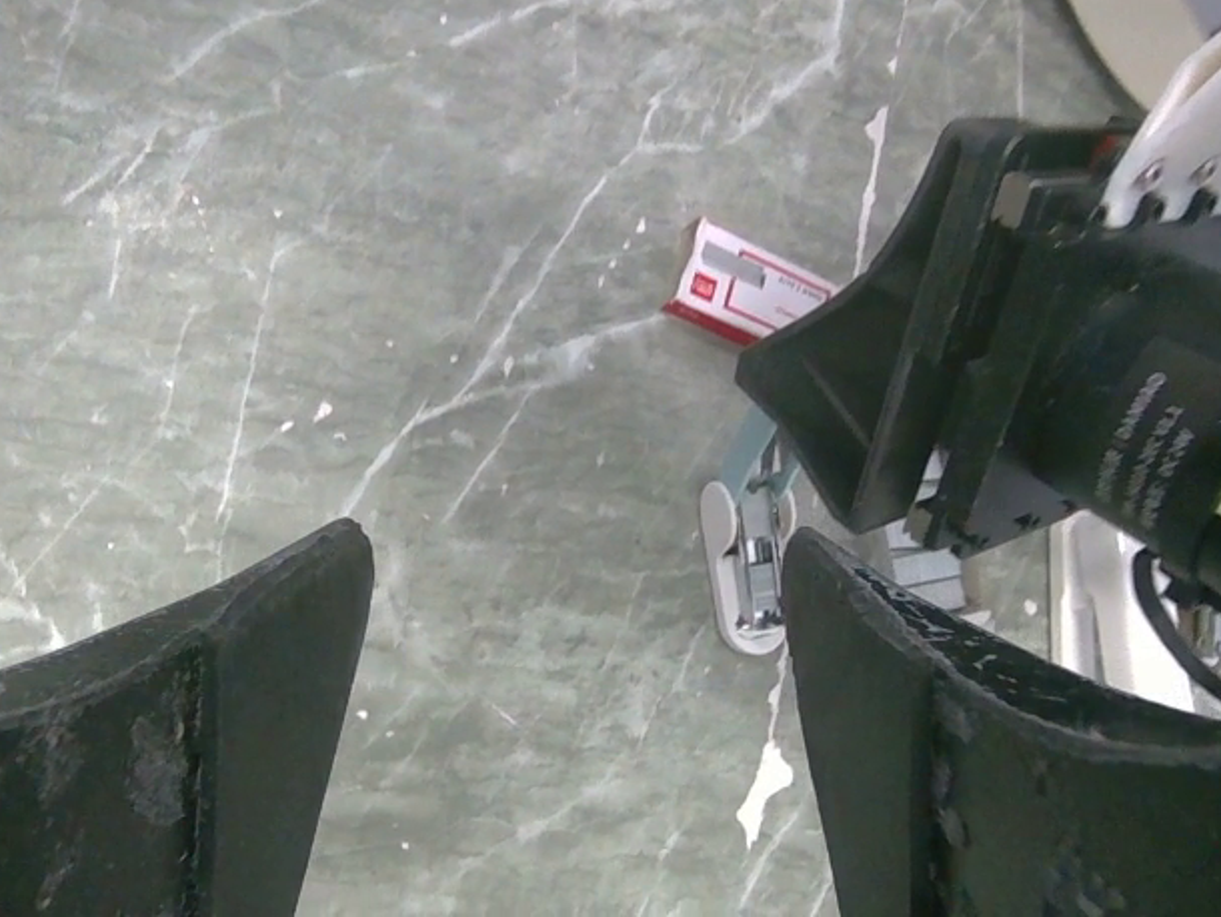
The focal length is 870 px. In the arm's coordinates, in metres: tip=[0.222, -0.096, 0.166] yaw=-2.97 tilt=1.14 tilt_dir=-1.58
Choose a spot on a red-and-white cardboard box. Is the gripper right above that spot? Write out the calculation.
Red-and-white cardboard box: at (749, 291)
Spot straight below the gripper: (420, 586)
Offset right in the picture ~ 0.118 m
Offset up in the picture ~ 0.118 m
Picture right, in the arm's axes = (cos(yaw), sin(yaw)) = (cos(-2.97), sin(-2.97)) = (-0.985, -0.171)
Picture up, in the arm's axes = (-sin(yaw), cos(yaw)) = (0.171, -0.985)
Move = offset right * picture right + offset up * picture up = 0.118 * (-0.985, -0.171) + 0.118 * (0.171, -0.985) = (-0.096, -0.136) m
Target = tip + move = (0.222, -0.096) + (-0.096, -0.136) = (0.126, -0.232) m
Length of the move = sqrt((-0.096)**2 + (-0.136)**2) = 0.166 m
Lined up (within 0.02 m)? 0.166 >= 0.02, so no
